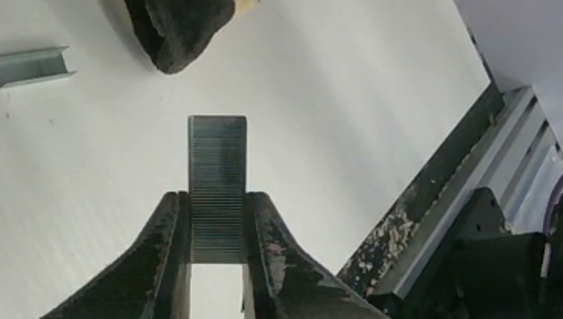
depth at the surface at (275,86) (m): 0.41
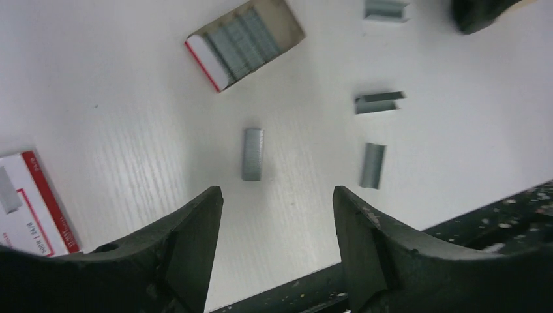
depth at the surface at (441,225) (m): 0.26
